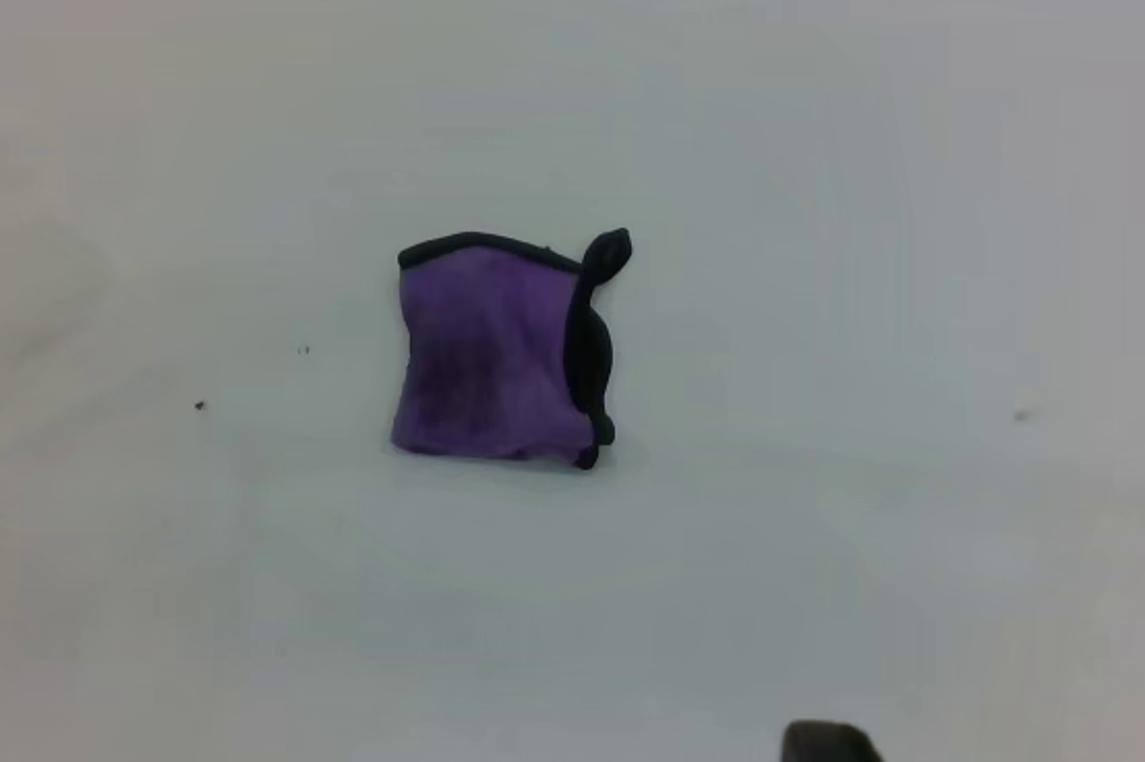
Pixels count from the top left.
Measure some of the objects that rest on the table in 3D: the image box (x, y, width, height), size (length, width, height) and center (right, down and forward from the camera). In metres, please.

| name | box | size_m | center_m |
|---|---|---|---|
| purple cloth | [393, 230, 236, 238] | [0.116, 0.103, 0.020] | [-0.031, -0.017, 0.582] |

